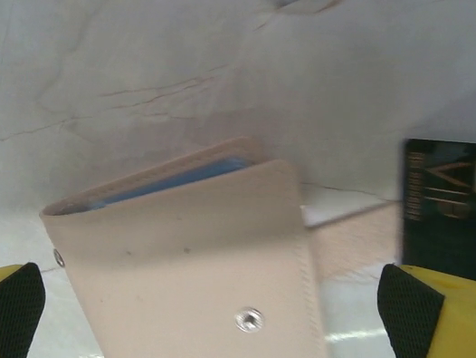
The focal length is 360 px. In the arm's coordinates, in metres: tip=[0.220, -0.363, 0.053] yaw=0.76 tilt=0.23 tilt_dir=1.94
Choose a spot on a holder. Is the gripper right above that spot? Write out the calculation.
Holder: at (195, 266)
Going straight down, the gripper lands at: (204, 246)
Error right in the image ≈ -0.003 m
Error up in the image ≈ -0.009 m
Image right, in the arm's axes = (cos(yaw), sin(yaw)) = (cos(0.76), sin(0.76)) = (0.725, 0.689)
Image up, in the arm's axes = (-sin(yaw), cos(yaw)) = (-0.689, 0.725)
Move = error right · image right + error up · image up = -0.003 · (0.725, 0.689) + (-0.009) · (-0.689, 0.725) = (0.004, -0.009) m
Target = tip + move = (0.220, -0.363) + (0.004, -0.009) = (0.224, -0.372) m
Distance to move = √(0.004² + (-0.009)²) = 0.010 m
Lined up (within 0.02 m)? 0.010 < 0.02, so yes
